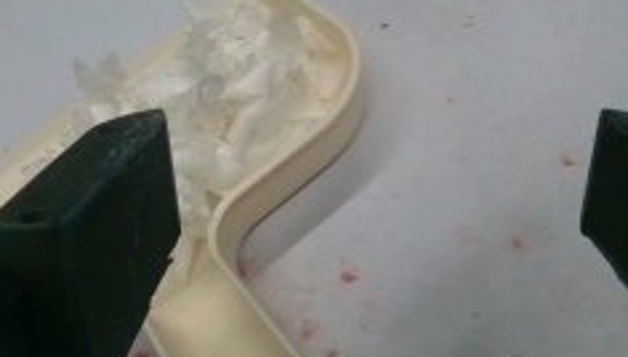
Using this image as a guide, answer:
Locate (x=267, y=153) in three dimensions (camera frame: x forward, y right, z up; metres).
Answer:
(0.169, -0.013, 0.007)

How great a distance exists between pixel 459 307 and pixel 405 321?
14mm

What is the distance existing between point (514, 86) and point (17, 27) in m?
0.227

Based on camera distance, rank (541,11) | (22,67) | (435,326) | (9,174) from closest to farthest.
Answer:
(435,326), (541,11), (9,174), (22,67)

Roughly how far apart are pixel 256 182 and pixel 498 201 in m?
0.067

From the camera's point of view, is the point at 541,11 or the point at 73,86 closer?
the point at 541,11

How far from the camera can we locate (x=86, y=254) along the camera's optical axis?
7.6 centimetres

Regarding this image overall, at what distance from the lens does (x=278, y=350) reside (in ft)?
0.500

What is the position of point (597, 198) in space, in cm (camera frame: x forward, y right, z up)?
(9.9, 5.0, -0.4)

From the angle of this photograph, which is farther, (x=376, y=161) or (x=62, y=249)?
(x=376, y=161)

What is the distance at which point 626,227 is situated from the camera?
9.1cm

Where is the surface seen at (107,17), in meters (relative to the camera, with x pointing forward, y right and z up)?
(0.261, -0.090, 0.071)

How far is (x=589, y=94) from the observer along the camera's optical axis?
0.168 meters

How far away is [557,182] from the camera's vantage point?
0.155 metres

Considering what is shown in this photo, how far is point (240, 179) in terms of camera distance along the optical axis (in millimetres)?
164

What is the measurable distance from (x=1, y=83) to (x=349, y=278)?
0.186 meters

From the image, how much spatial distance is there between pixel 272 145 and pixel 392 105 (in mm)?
44

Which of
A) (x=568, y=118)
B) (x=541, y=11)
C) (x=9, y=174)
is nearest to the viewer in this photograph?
(x=568, y=118)

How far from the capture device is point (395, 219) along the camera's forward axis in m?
0.164

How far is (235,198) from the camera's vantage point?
159 mm

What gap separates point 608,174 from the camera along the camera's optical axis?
0.313 ft

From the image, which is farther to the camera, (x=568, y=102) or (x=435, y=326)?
(x=568, y=102)

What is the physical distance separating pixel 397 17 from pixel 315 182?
74 millimetres
